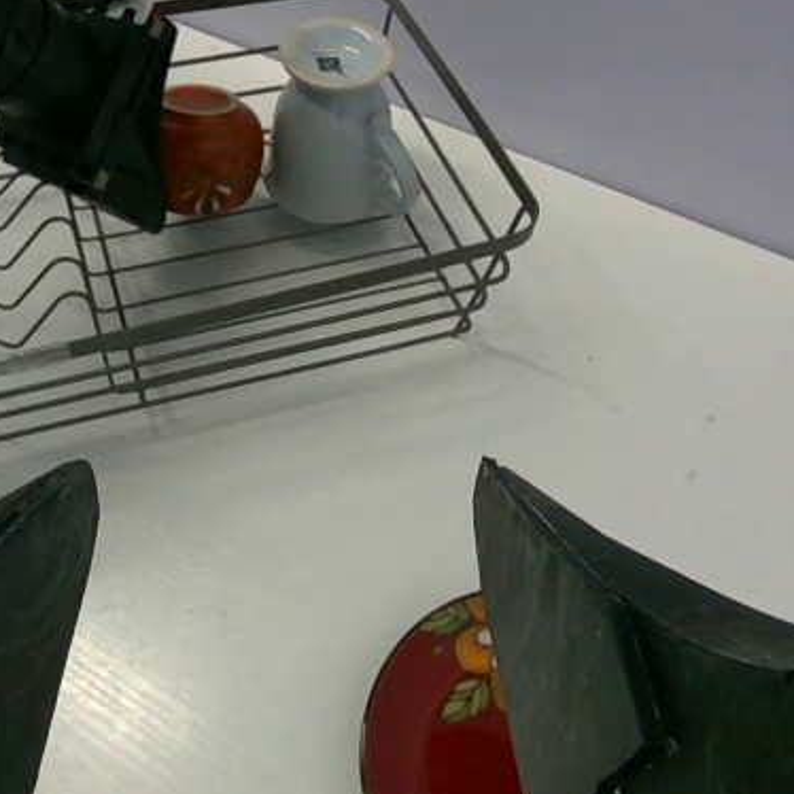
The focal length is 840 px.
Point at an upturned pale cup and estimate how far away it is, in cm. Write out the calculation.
Pixel: (334, 141)
Endpoints: (319, 19), (348, 221)
Size in pixels = sqrt((348 - 319)^2 + (221 - 19)^2) = 204 px
Actual size ≈ 12.0 cm
Distance from the camera = focal length * actual size / size in pixels = 840 * 12.0 / 204 = 49.4 cm
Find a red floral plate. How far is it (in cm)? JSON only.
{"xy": [449, 784], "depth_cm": 35.5}
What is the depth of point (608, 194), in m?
0.593
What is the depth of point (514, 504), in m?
0.119
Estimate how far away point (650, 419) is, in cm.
48.0
